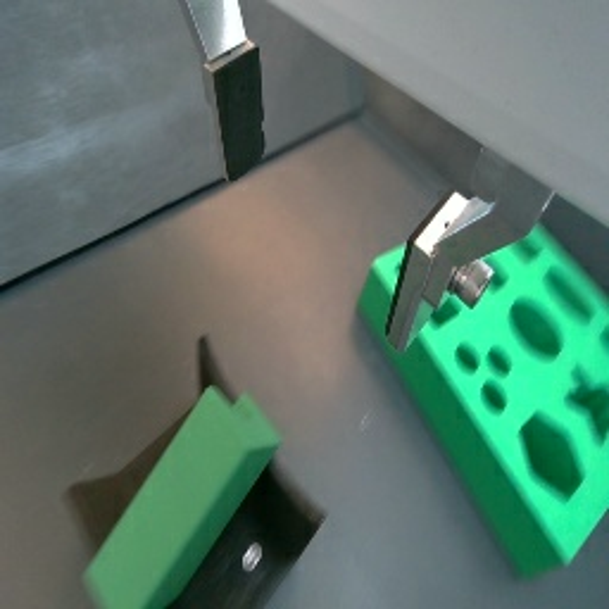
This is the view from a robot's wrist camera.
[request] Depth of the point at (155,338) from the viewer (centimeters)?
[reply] It's 33.2 centimeters away.
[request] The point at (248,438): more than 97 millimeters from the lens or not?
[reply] yes
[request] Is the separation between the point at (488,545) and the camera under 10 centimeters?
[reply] no
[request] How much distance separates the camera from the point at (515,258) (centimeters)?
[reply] 40.8 centimeters or so.
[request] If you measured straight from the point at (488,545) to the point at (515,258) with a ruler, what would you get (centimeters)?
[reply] Just about 23.1 centimeters.
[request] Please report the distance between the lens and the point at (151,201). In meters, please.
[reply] About 0.392 meters.
